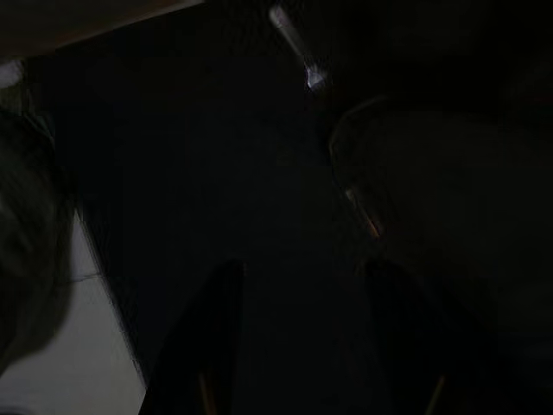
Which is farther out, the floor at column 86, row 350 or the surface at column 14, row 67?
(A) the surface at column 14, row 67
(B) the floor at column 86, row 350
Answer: B
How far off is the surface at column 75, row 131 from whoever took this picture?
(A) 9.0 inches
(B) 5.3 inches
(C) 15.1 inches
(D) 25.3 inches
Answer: D
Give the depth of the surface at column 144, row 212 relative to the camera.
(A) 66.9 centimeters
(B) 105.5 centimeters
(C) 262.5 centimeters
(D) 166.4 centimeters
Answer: A
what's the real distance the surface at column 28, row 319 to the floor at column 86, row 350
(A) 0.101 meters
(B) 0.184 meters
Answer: B
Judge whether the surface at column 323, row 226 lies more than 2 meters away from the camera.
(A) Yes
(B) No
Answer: B
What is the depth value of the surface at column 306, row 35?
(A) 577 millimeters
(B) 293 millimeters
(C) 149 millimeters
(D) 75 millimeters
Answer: A
